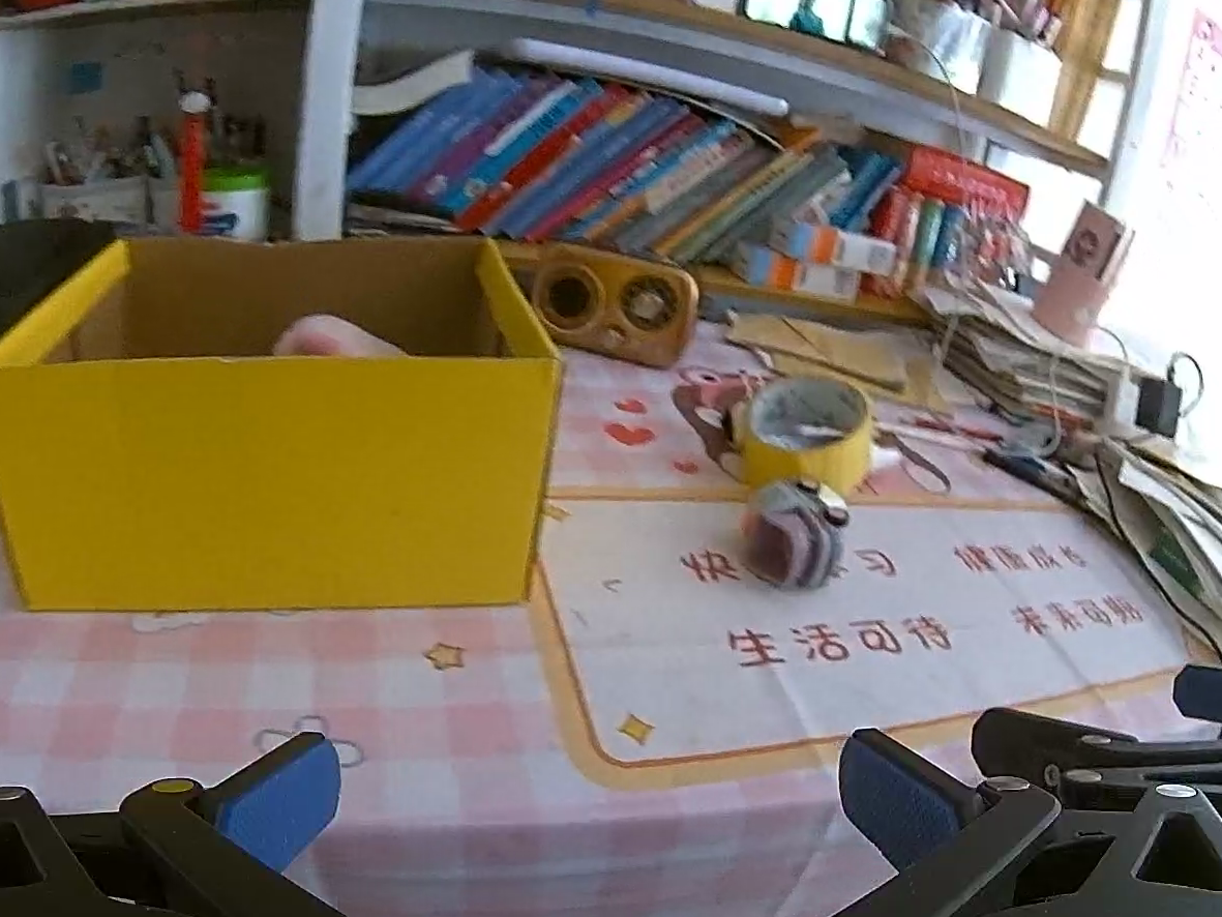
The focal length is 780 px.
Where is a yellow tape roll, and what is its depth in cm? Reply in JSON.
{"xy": [834, 450], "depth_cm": 44.0}
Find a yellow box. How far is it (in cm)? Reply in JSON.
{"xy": [167, 465], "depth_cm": 26.3}
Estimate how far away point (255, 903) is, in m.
0.067
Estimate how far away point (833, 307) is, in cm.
83.3
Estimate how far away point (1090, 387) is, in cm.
70.4
